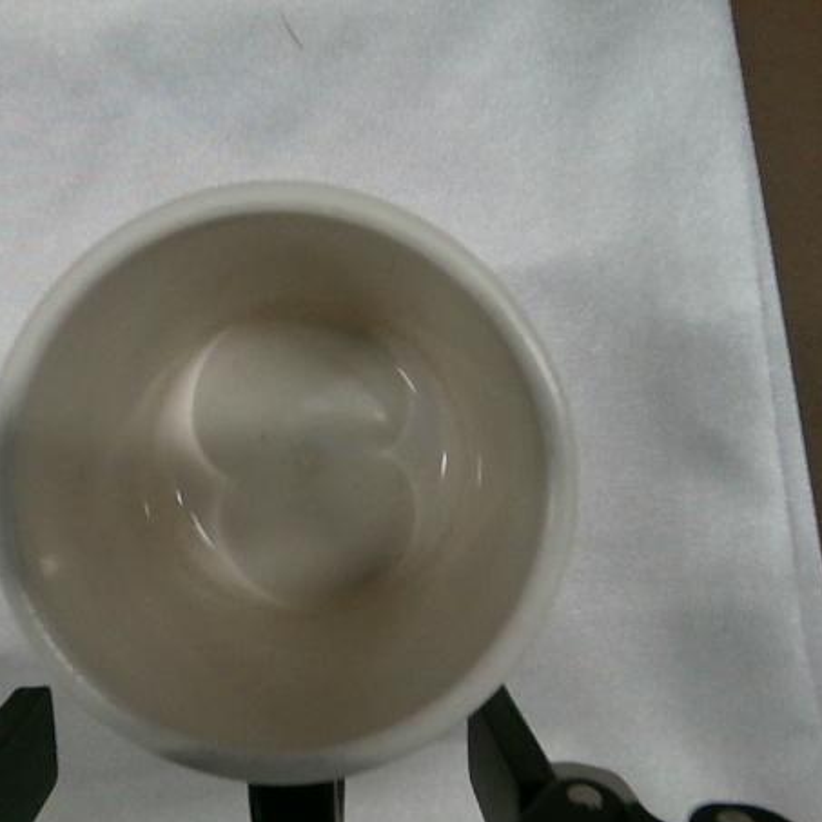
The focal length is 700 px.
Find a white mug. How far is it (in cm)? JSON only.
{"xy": [282, 449], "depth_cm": 19.6}
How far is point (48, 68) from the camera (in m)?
0.198
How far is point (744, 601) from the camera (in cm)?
18.4
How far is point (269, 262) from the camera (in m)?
0.160
